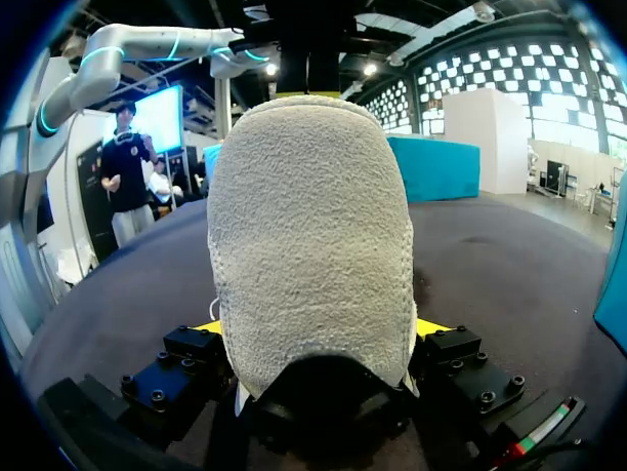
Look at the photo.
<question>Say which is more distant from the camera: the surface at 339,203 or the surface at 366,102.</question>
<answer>surface at 366,102</answer>
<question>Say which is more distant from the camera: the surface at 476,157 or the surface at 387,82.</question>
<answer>surface at 387,82</answer>
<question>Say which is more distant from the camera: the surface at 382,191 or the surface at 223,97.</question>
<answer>surface at 223,97</answer>
